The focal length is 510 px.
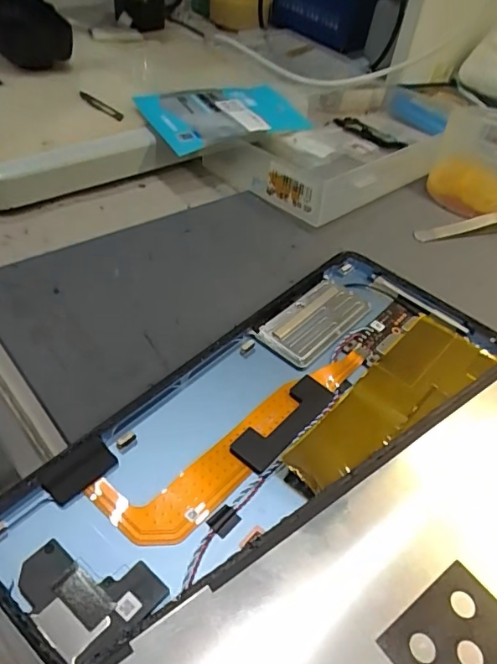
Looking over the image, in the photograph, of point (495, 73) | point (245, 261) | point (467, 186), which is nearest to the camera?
point (245, 261)

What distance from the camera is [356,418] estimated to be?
20.3cm

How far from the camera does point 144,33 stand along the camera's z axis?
466 millimetres

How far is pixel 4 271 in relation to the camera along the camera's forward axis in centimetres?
25.2

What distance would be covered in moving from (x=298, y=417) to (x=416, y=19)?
393mm

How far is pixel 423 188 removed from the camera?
36.2 cm

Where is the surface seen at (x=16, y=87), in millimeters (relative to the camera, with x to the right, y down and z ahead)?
(-160, -168, 366)

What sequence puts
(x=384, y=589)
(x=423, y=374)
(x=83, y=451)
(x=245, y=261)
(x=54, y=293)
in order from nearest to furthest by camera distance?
1. (x=384, y=589)
2. (x=83, y=451)
3. (x=423, y=374)
4. (x=54, y=293)
5. (x=245, y=261)

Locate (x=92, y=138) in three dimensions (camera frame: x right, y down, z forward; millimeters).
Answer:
(-95, -117, 320)

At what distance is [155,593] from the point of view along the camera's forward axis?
0.491 ft

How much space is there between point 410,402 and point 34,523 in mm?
150

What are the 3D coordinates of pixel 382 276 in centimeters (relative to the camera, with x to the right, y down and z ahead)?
(7.1, -2.9, 26.7)

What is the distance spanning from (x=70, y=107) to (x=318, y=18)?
1.119 feet

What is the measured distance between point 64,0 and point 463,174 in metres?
0.467

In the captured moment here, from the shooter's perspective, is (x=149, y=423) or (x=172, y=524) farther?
(x=149, y=423)

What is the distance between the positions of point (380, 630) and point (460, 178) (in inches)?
11.61

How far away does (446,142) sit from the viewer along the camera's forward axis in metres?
0.349

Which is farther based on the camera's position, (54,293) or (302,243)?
(302,243)

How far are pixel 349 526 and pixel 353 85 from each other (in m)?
0.370

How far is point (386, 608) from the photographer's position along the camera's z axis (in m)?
0.146

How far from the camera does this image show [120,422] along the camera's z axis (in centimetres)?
18.9

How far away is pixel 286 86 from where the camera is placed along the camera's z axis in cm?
40.3

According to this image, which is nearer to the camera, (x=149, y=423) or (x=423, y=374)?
(x=149, y=423)
